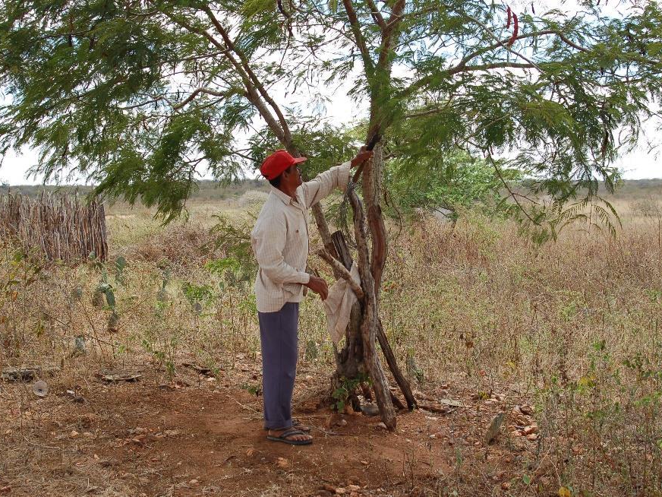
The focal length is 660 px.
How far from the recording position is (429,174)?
469 cm

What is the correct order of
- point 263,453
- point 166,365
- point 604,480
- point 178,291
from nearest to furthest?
1. point 604,480
2. point 263,453
3. point 166,365
4. point 178,291

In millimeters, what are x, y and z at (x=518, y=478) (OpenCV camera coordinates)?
(993, 1218, 3484)

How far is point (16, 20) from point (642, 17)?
419 centimetres

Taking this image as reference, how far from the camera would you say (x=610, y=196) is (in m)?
45.9

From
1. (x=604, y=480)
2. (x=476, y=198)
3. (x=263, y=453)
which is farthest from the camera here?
(x=476, y=198)

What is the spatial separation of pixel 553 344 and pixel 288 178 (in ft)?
9.22

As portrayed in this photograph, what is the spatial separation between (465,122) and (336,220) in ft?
4.94

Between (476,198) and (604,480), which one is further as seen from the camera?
(476,198)

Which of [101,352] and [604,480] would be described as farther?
[101,352]

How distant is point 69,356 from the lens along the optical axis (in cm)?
572

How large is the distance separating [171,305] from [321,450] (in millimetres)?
3111

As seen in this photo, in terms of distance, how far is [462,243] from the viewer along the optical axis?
1090 centimetres

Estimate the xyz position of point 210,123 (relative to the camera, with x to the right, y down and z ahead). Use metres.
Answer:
(-0.92, -0.95, 5.05)

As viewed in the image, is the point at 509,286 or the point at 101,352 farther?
the point at 509,286

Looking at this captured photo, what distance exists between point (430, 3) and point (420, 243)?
7.12m

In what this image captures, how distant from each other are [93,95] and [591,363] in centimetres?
355

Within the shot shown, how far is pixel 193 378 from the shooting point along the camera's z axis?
5.72 meters

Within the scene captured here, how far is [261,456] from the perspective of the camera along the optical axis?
13.1 ft

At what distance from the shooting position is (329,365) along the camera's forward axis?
5950 mm

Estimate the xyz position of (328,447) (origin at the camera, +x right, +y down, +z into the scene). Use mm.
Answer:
(-16, 1237, 4094)

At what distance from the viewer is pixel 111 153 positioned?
486 cm

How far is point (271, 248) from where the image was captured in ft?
12.5
